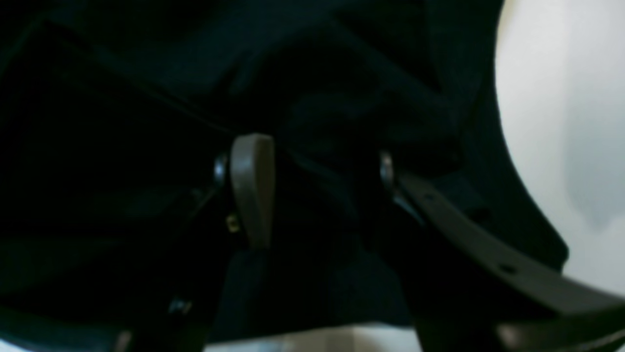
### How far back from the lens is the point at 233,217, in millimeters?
89

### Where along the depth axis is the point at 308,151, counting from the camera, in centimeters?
11.3

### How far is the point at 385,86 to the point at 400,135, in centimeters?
2.2

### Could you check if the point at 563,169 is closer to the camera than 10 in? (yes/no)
Yes.

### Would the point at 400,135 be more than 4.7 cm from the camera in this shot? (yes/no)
Yes.

